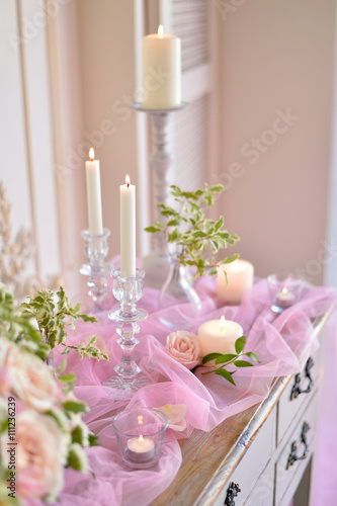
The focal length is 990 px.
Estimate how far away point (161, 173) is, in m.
1.718
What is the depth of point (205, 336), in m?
1.489
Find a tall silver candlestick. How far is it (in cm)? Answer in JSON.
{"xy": [159, 191], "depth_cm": 173.5}
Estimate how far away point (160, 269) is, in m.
1.700
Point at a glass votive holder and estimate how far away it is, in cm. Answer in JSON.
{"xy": [140, 435], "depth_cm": 128.6}
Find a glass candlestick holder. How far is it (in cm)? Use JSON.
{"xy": [128, 331], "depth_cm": 142.2}
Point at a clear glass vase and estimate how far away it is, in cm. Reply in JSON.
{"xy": [178, 300], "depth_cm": 161.8}
